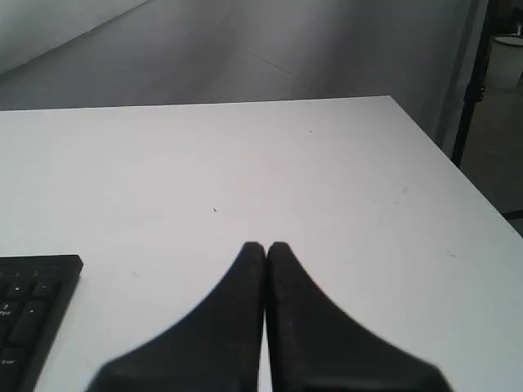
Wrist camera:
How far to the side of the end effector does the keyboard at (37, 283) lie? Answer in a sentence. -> Centering the tool tip on the keyboard at (37, 283) calls for a sideways translation of 160 mm left.
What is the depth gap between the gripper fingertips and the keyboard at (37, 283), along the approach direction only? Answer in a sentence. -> The along-axis distance from the fingertips to the keyboard at (37, 283) works out to 148 mm.
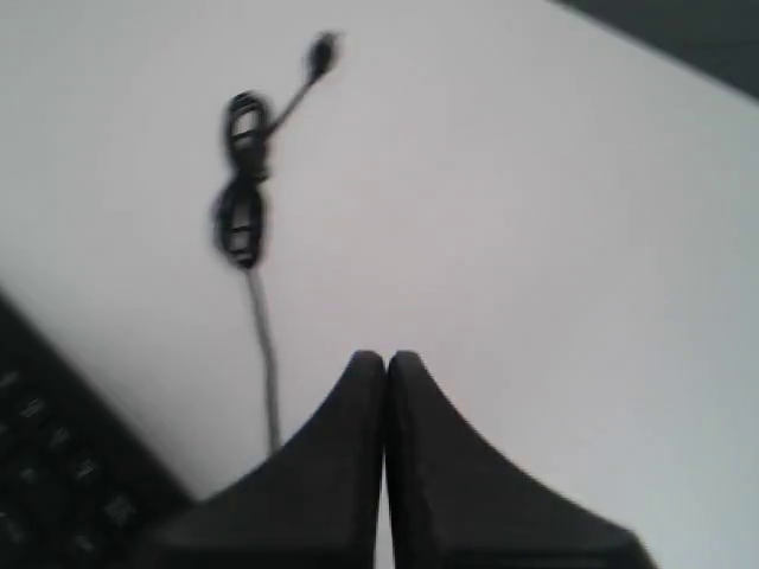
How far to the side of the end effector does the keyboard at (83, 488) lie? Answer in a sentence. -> Centering the tool tip on the keyboard at (83, 488) calls for a sideways translation of 114 mm left.
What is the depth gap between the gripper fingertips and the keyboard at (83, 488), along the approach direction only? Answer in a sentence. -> The along-axis distance from the fingertips to the keyboard at (83, 488) works out to 82 mm.
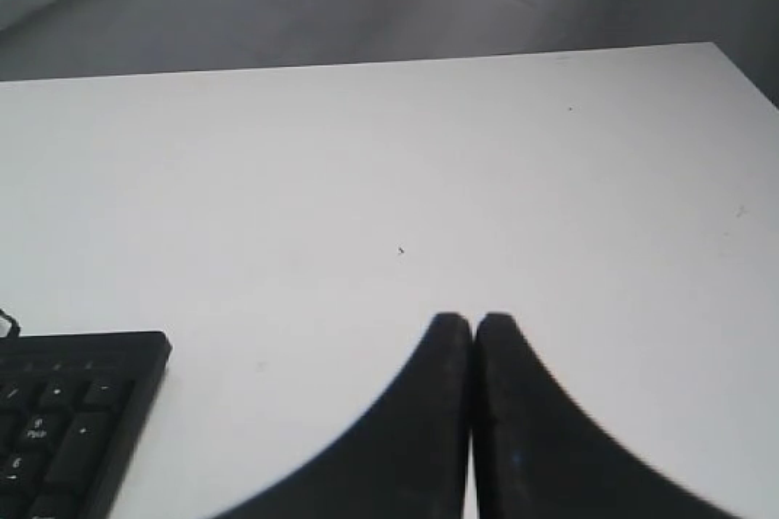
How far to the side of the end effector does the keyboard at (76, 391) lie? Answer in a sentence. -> Centering the tool tip on the keyboard at (76, 391) calls for a sideways translation of 156 mm left.
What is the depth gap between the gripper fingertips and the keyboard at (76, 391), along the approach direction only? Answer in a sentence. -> The along-axis distance from the fingertips to the keyboard at (76, 391) works out to 147 mm.
